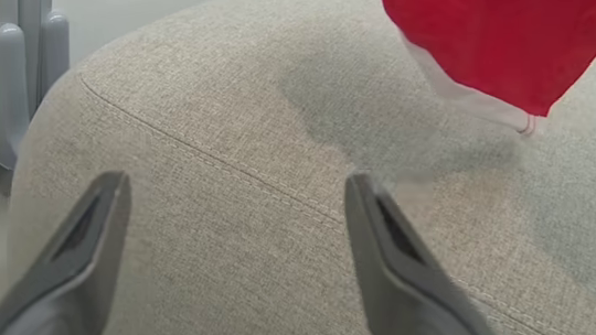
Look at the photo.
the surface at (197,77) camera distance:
34.7 centimetres
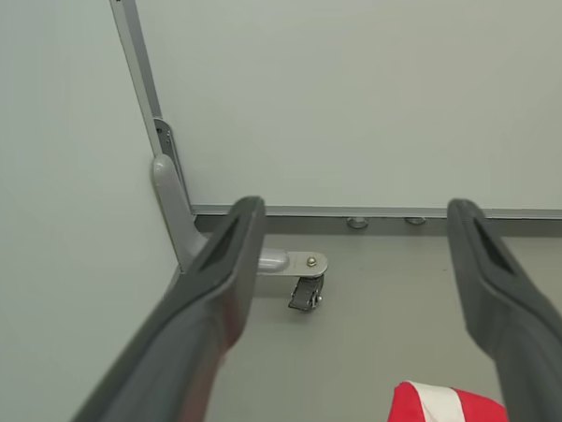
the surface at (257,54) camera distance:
59.2 centimetres
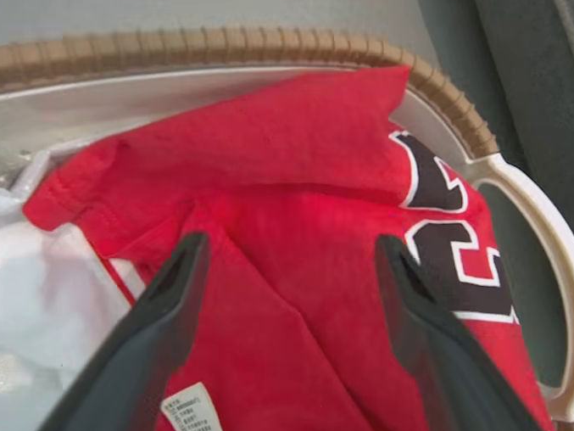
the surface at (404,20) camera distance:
37.2 centimetres
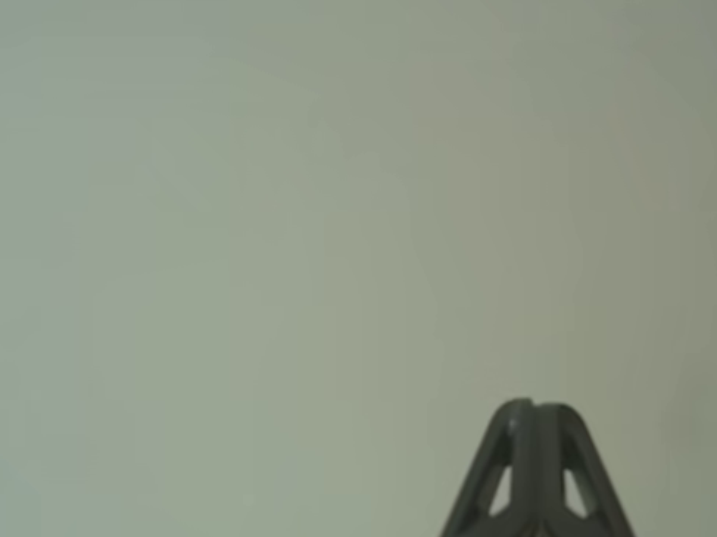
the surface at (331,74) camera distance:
60.1 centimetres
